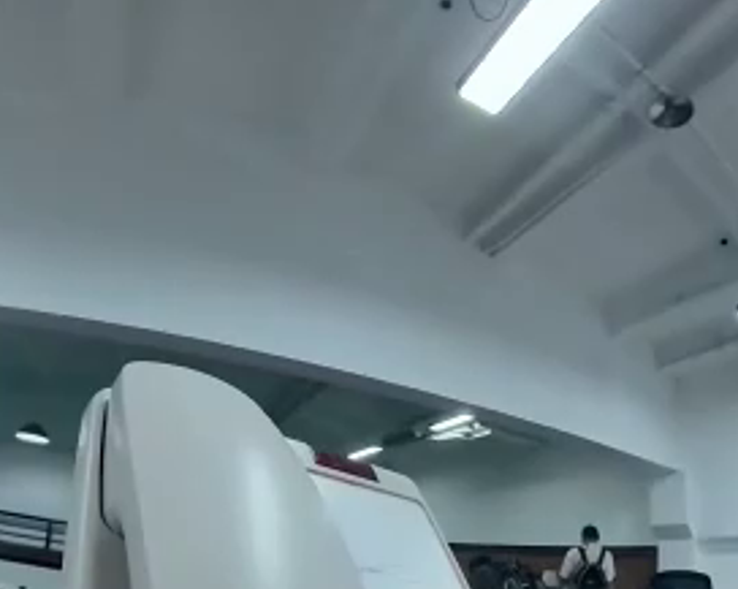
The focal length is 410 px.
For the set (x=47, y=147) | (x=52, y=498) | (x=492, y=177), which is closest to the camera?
(x=47, y=147)

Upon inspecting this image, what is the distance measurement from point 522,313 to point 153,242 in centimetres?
260.4

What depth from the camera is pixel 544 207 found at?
2947 mm

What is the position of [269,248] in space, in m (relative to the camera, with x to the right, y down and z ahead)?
(-0.554, -0.282, 2.424)

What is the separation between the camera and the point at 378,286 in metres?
2.67

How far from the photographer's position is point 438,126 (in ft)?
9.14

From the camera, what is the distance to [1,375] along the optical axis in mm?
4640

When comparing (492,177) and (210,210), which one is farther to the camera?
(492,177)

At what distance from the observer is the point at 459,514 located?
5.94 meters

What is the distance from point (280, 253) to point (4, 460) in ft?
19.54

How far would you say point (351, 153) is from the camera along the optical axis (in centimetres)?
290.7

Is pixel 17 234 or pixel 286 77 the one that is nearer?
pixel 17 234

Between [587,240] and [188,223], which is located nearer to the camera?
[188,223]

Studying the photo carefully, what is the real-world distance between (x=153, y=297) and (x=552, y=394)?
9.136ft

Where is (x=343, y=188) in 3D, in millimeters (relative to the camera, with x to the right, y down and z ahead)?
(-155, -709, 2924)

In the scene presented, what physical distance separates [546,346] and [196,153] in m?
2.80

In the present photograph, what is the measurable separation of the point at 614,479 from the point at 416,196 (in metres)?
4.39

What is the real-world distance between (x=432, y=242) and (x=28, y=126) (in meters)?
2.75

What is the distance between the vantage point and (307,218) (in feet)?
8.73

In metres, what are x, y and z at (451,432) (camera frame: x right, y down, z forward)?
(1.137, 1.722, 5.311)

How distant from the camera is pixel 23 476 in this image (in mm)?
4372

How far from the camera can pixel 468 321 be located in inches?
115.24

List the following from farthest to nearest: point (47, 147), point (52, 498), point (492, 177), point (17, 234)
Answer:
point (52, 498), point (492, 177), point (47, 147), point (17, 234)
